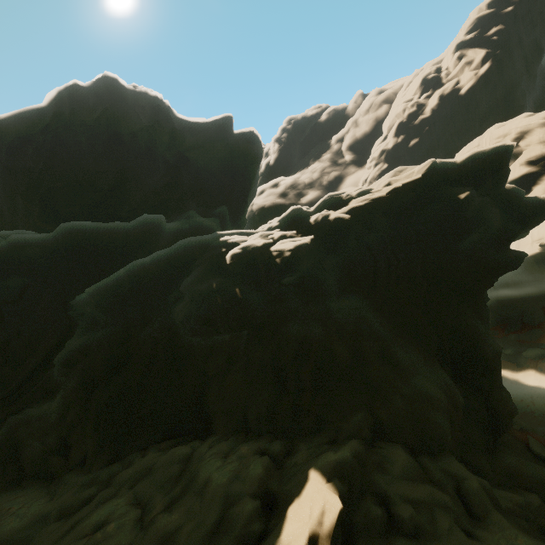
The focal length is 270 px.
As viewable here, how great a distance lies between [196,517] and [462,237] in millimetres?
16338

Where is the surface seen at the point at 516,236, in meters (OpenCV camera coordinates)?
(13.54, -2.01, 15.12)

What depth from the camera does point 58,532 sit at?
379 inches

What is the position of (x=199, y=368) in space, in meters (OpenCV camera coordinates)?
(-3.54, 4.66, 13.26)

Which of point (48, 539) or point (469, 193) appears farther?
point (469, 193)

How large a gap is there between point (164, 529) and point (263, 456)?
3297 mm

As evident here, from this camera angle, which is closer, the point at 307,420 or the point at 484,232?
the point at 307,420

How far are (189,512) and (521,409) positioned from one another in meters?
23.9

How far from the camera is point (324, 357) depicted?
11695 millimetres

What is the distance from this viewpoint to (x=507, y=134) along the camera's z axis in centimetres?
3344

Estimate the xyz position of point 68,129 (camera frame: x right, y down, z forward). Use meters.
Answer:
(-21.97, -15.37, 29.36)

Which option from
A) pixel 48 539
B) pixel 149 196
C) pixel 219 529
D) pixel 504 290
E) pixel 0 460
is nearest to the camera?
pixel 219 529

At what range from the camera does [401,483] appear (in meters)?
8.28

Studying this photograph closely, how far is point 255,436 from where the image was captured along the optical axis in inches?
417

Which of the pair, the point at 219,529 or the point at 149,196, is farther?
the point at 149,196

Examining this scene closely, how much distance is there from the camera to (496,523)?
7.51 meters

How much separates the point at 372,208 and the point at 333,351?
8396mm

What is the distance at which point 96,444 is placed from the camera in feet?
41.4

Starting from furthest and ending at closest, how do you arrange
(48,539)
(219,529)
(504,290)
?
(504,290) > (48,539) > (219,529)

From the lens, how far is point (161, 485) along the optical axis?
986cm

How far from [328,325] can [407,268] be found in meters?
6.20

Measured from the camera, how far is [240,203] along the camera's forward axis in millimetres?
45125

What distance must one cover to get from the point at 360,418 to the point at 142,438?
32.4ft
